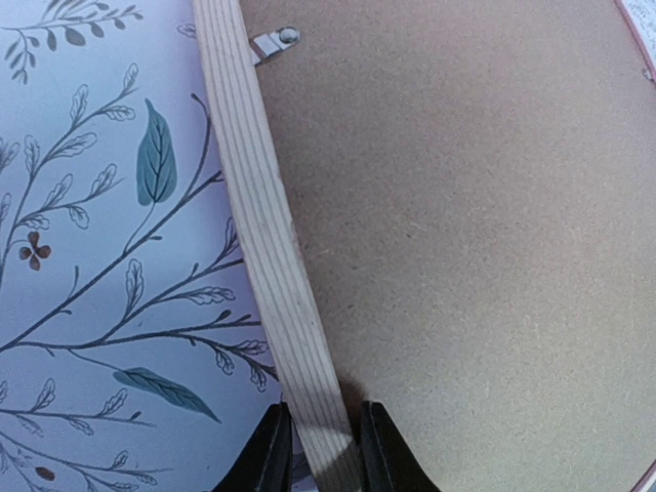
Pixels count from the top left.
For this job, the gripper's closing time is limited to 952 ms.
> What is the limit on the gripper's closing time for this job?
952 ms
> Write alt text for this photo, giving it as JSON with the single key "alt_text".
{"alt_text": "Black gripper fingers straddling a pale wooden strip beside a brown board, with a leaf-patterned surface to the left"}
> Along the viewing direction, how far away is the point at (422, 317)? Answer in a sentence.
It's roughly 4.2 inches from the lens.
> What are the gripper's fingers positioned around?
The fingers are on either side of a pale wooden strip with a striped grain.
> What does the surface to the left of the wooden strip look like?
It is a pale surface printed with branches, leaves and small brown flowers.
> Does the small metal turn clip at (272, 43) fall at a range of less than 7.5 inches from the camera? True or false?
true
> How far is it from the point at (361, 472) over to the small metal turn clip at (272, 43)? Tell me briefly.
Approximately 5.5 inches.
